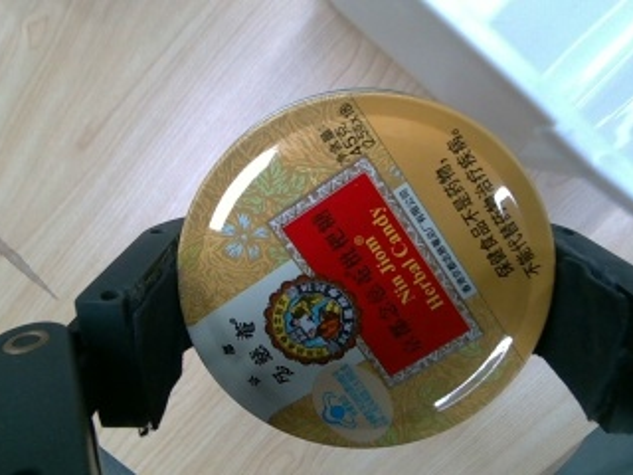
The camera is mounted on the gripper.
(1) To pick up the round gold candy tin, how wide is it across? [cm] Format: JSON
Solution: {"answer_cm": 6}
